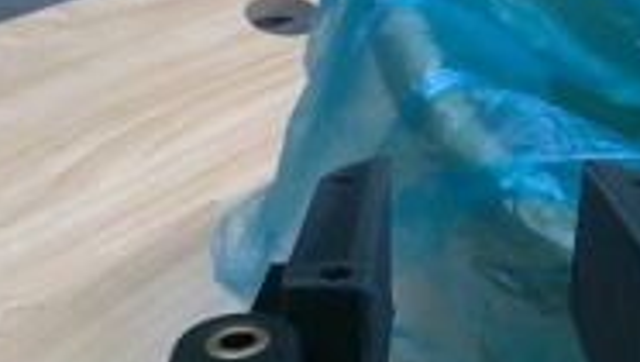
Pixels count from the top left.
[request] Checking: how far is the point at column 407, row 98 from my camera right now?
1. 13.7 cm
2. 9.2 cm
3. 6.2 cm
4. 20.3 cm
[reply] 1. 13.7 cm
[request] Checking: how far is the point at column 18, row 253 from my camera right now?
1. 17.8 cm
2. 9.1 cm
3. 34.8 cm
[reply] 3. 34.8 cm
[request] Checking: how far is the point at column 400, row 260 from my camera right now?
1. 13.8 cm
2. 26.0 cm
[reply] 1. 13.8 cm
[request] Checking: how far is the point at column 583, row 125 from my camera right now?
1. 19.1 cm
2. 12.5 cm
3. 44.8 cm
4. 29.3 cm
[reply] 2. 12.5 cm
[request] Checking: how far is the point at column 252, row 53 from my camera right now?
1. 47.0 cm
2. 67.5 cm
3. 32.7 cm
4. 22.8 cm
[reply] 1. 47.0 cm
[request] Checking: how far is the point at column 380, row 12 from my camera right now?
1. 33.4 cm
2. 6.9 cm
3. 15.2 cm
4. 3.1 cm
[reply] 3. 15.2 cm
